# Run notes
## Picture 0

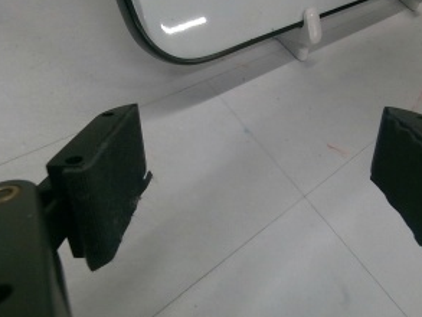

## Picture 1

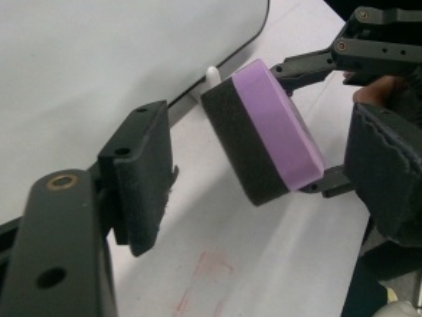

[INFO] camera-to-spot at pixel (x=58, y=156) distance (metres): 0.151
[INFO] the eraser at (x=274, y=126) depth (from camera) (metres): 0.103
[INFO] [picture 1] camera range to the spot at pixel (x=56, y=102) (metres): 0.143
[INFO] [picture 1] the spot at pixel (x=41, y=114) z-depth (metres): 0.139
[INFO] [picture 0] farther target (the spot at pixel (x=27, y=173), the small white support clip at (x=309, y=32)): small white support clip at (x=309, y=32)
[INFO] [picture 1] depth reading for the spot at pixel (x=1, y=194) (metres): 0.135
